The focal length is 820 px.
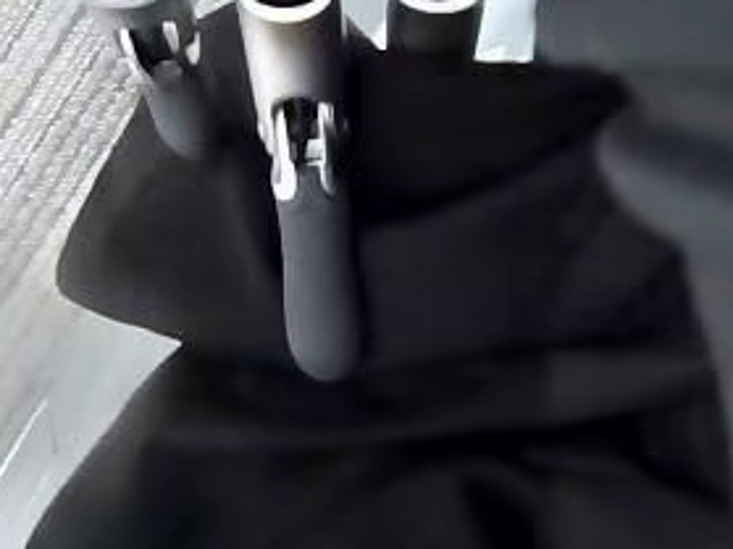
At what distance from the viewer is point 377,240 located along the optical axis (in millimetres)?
146

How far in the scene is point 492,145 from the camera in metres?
0.14

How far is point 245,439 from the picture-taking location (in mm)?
157

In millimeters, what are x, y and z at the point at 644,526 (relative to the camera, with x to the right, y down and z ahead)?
(47, 42, 136)

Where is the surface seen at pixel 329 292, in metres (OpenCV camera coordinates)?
(-0.007, 0.003, 0.146)

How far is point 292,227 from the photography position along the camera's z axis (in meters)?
0.14

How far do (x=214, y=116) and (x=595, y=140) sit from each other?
2.81 inches

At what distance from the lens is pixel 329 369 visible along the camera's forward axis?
0.15m

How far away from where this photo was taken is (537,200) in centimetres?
14.2

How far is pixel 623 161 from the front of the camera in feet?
0.21

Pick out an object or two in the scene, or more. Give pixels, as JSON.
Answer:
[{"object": "black cloth", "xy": [369, 531]}]

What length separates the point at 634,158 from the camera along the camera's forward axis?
6.4 cm
